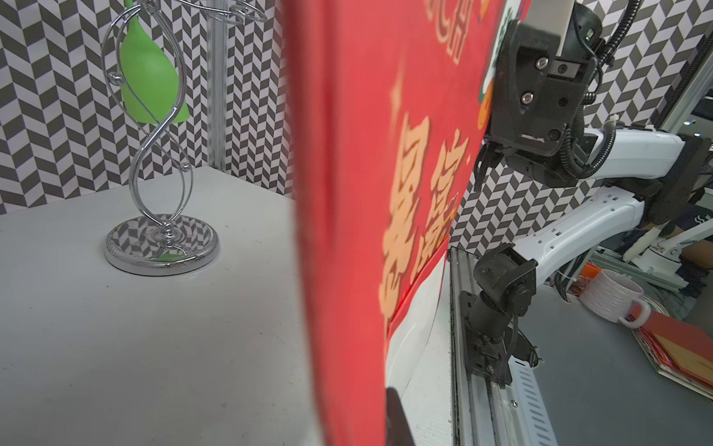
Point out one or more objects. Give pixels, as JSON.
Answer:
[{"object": "paper bag", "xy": [352, 186]}]

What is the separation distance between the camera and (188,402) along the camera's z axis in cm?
27.5

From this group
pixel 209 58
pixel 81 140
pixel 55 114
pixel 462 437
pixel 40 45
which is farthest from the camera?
pixel 209 58

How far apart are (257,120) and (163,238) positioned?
44.1 cm

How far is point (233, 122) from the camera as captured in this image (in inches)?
31.61

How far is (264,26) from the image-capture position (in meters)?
0.699

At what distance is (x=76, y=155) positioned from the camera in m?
0.524

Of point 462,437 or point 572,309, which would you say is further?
point 572,309

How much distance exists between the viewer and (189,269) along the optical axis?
42.9 cm

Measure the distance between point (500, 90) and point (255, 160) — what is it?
0.756m

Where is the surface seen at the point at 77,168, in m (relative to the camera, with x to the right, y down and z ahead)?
(-0.506, -0.091, 0.529)

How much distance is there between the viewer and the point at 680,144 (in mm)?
354

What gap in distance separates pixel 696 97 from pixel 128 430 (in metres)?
0.968

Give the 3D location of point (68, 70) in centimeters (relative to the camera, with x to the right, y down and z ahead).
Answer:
(-46.5, -22.9, 48.2)

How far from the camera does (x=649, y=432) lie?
1.230ft

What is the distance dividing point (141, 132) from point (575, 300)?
1.070m

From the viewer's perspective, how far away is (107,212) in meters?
0.500

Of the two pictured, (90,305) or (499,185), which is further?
(499,185)
